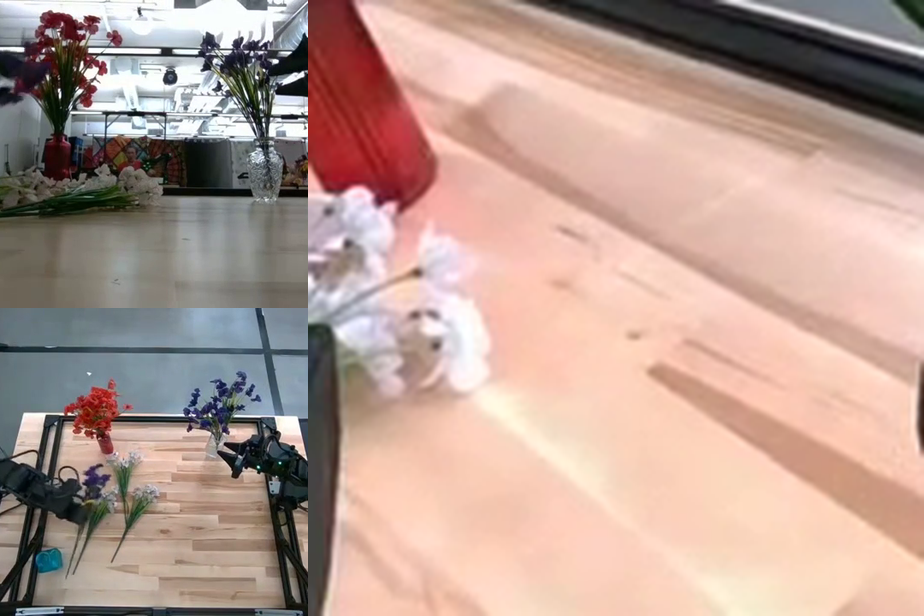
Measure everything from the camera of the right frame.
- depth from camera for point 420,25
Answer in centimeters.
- 69.3 centimeters
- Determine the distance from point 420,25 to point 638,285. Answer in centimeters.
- 29.2 centimeters
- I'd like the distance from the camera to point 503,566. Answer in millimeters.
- 394 millimeters
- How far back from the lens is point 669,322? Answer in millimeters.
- 449 millimeters
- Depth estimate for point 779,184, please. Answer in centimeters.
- 48.3 centimeters
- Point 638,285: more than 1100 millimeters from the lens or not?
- no
